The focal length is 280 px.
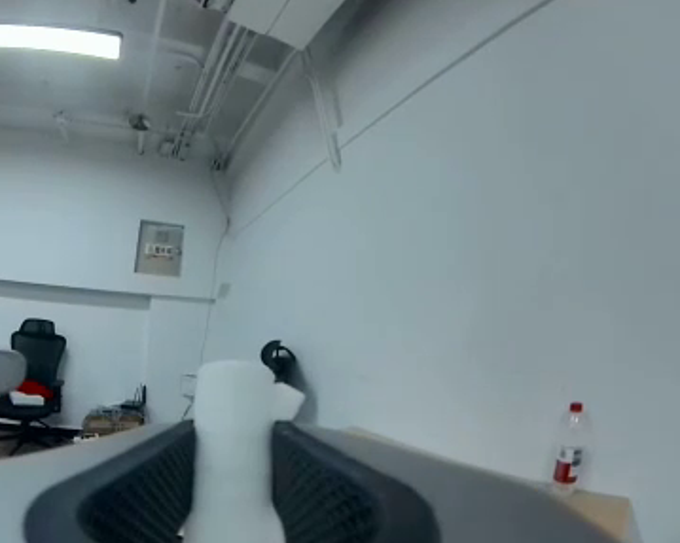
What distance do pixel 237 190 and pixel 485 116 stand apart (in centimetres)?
260.2

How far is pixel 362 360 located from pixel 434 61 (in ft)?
4.593

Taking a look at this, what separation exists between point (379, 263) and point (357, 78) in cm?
116.9

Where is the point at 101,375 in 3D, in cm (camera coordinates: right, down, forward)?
(-226.8, 106.6, 202.0)

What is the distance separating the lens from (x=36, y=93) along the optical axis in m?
1.456

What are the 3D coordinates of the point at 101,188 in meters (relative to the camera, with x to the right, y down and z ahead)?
(-2.422, -0.939, 2.212)

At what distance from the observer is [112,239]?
7.346 feet

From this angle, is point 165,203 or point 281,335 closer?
point 281,335

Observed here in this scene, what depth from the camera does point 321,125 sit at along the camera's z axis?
69.20 inches

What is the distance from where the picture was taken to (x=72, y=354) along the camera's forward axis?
1.860m

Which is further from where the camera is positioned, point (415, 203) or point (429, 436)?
point (415, 203)

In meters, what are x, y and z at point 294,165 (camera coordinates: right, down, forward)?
(-0.308, -0.796, 2.061)

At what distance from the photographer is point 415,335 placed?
3.725ft

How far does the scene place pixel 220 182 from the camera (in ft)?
10.512

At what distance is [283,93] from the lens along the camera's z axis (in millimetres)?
2361

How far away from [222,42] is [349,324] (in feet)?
7.382

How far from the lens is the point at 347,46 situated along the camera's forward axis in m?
1.721

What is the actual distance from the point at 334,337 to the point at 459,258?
72.8cm

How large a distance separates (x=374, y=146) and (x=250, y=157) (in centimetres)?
182.6

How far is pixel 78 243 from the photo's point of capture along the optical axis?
1991mm

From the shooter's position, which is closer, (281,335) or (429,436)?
(429,436)

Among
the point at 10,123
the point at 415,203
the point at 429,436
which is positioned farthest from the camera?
the point at 10,123

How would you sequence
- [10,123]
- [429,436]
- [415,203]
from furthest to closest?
[10,123], [415,203], [429,436]
